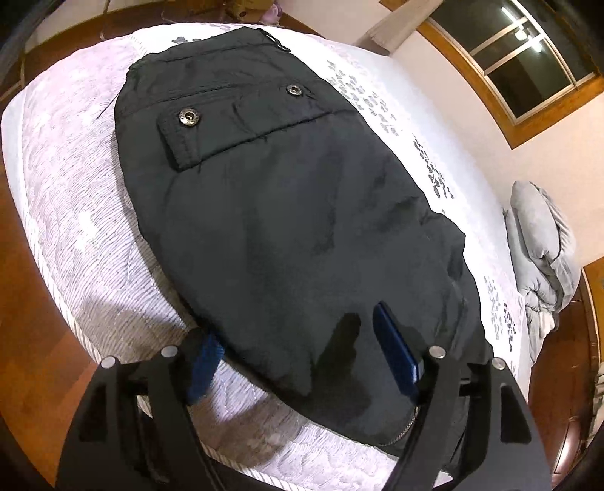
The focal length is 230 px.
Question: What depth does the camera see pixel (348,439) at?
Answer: Pixel (348,439) sits about 13.1 cm away.

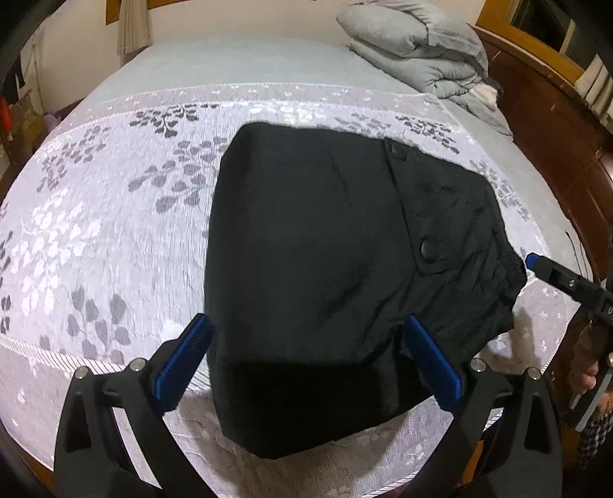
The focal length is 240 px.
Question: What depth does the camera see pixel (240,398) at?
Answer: Pixel (240,398) sits about 9.5 cm away.

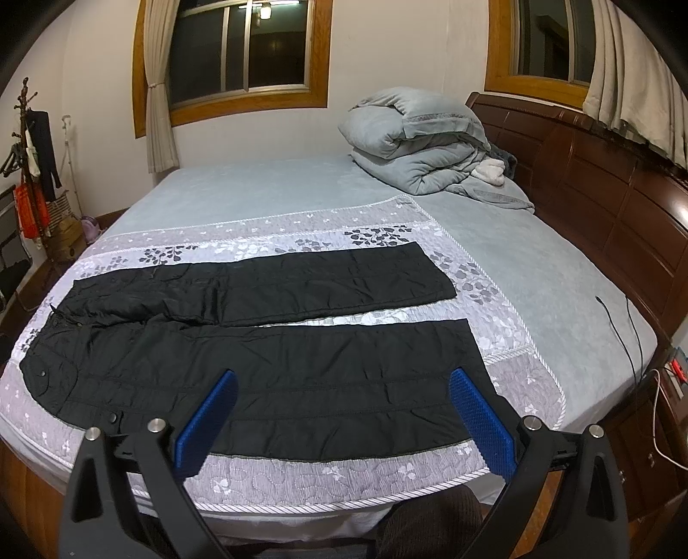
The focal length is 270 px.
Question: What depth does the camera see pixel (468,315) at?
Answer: Pixel (468,315) sits about 45.2 cm away.

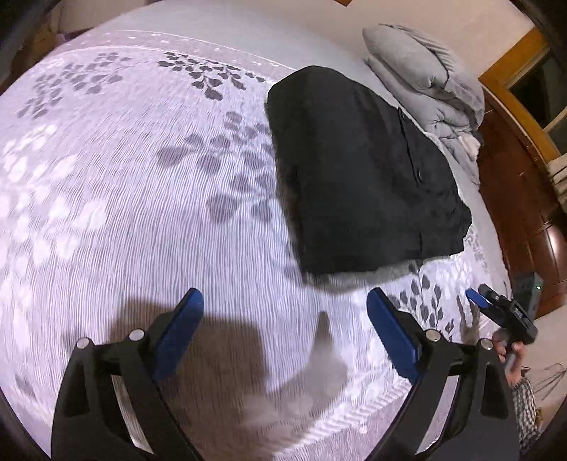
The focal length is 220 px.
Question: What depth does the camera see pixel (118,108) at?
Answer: Pixel (118,108) sits about 16.1 cm away.

